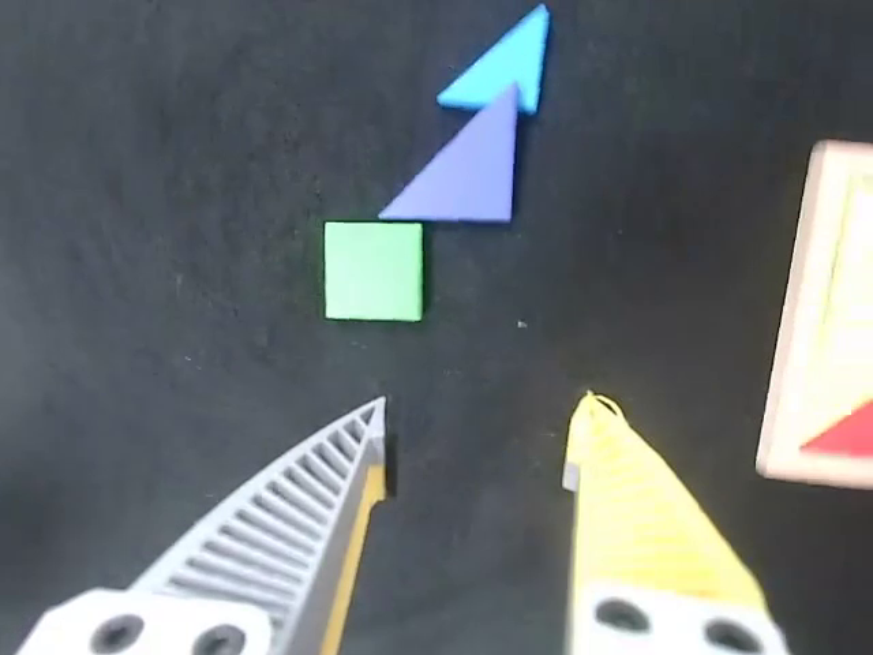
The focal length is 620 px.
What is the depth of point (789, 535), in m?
0.236
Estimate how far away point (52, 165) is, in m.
0.238
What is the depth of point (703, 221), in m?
0.221
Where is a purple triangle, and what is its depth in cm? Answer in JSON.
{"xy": [468, 175], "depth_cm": 21.9}
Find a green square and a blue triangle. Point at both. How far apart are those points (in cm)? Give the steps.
Green square: pixel (374, 272), depth ≈ 22.3 cm
Blue triangle: pixel (505, 66), depth ≈ 21.5 cm
Difference across the image ≈ 8.4 cm
Depth difference = 22.3 - 21.5 = 0.8 cm
Total distance = √(difference across the image² + depth difference²) = √(8.4² + 0.8²) = 8.4 cm
